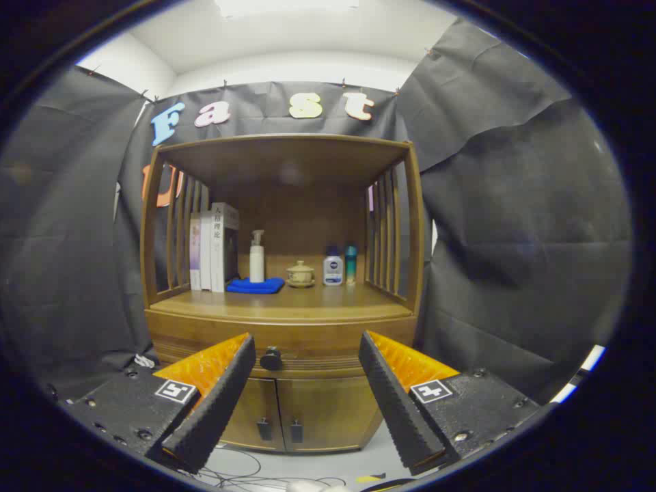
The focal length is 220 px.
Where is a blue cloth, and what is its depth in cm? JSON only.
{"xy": [254, 285], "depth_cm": 56.1}
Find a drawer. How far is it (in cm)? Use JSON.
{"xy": [290, 348], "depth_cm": 35.4}
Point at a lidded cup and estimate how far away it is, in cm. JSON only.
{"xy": [300, 273], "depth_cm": 63.9}
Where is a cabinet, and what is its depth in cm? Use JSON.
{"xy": [314, 410], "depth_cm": 34.7}
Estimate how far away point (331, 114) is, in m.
1.058
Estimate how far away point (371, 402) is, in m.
0.350
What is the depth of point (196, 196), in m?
0.576
